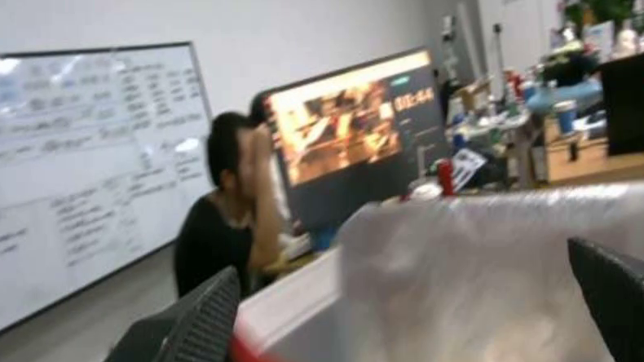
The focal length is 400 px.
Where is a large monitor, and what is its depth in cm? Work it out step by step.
Location: (352, 137)
Opposite edges: (281, 169), (440, 124)
Span in the image = sqrt((440 - 281)**2 + (169 - 124)**2) = 165 px
Actual span ~ 59.7 cm
Depth = focal length * actual span / span in the image = 400 * 59.7 / 165 = 144.7 cm
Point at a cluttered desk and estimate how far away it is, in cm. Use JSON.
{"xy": [597, 154], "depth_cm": 150.3}
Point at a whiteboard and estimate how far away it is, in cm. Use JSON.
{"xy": [76, 179], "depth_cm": 201.5}
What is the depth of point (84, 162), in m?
2.054
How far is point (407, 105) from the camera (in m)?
1.446
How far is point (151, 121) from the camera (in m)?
2.382
